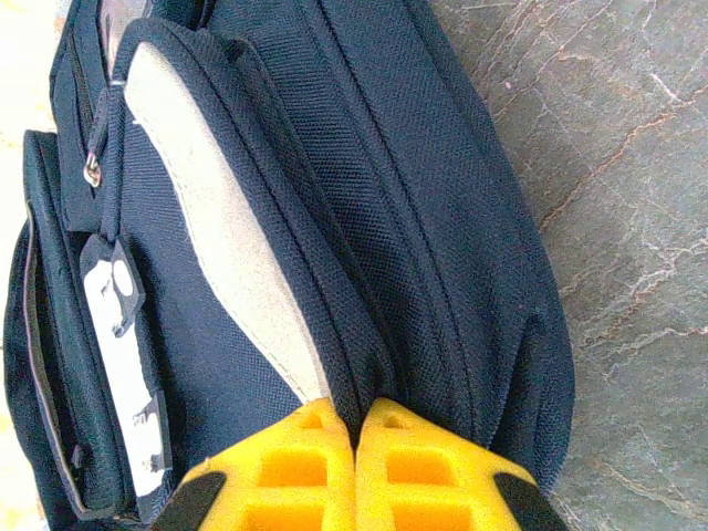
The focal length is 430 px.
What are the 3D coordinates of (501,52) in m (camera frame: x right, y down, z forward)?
(0.048, -0.070, 0.144)

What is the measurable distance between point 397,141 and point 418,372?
50 millimetres

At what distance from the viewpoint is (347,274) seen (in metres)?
0.097

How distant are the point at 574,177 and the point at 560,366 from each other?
61 millimetres

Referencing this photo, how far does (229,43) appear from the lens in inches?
4.25

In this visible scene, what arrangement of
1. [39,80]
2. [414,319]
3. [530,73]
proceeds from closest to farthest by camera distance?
[414,319] → [530,73] → [39,80]

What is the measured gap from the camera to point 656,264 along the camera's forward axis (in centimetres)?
11.5

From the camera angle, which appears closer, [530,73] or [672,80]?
[672,80]

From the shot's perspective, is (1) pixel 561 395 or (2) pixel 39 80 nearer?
(1) pixel 561 395

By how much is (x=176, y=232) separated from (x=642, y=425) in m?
0.148

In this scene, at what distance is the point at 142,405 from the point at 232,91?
0.136 meters

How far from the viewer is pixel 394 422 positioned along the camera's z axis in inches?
3.20

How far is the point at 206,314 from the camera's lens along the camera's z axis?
13.9 cm

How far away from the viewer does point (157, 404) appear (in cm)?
16.5

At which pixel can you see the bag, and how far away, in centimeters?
[443,221], 9.2 centimeters

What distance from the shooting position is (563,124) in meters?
0.131

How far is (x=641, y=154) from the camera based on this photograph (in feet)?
0.385

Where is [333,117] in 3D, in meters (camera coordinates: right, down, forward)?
(-0.006, -0.034, 0.101)
